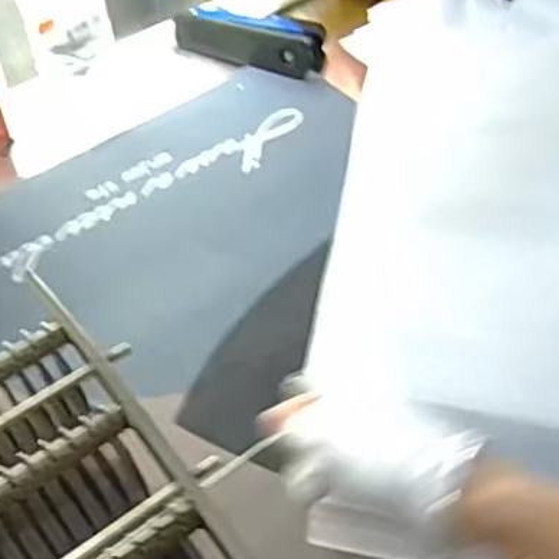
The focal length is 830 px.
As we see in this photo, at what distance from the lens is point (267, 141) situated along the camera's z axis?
2.431 feet

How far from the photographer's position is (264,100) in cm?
77.7

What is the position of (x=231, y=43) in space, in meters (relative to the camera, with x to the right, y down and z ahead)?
(-0.049, -0.237, 0.821)

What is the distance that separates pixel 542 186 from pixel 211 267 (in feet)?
0.92

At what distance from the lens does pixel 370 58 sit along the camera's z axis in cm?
79.6

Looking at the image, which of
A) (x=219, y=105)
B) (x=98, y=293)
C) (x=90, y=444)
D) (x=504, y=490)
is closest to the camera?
(x=504, y=490)

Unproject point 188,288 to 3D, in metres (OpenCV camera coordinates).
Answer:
(-0.070, 0.007, 0.634)

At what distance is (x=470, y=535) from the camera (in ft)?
1.27

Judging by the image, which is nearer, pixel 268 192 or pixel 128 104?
pixel 268 192

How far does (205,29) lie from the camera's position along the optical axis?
826 mm

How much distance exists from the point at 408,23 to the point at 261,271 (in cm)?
35.8

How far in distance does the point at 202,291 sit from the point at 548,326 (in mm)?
262

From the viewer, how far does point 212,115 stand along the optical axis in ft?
2.52

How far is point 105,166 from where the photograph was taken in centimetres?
72.5

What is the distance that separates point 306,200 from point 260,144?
0.305 feet

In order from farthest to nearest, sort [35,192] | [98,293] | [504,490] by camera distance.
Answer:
[35,192]
[98,293]
[504,490]

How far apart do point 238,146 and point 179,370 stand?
0.24m

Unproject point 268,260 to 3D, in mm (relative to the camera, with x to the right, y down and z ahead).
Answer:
(-9, -15, 640)

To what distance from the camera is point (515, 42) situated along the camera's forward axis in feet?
2.54

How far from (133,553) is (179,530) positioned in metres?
0.03

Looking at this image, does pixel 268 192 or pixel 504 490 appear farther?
pixel 268 192

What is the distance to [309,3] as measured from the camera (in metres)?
0.87
